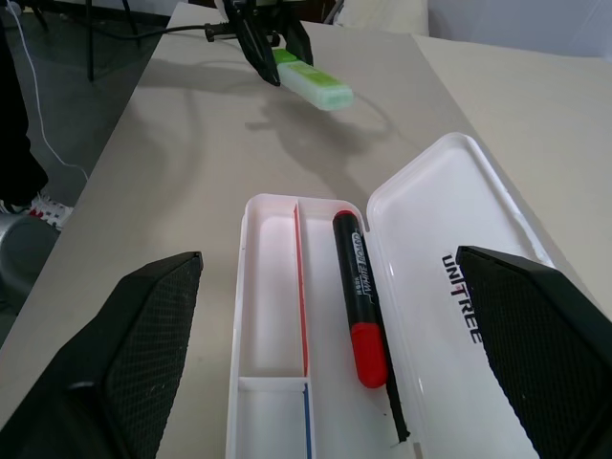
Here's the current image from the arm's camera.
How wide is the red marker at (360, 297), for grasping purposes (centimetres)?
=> 2 cm
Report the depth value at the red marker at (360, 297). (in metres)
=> 0.23 m
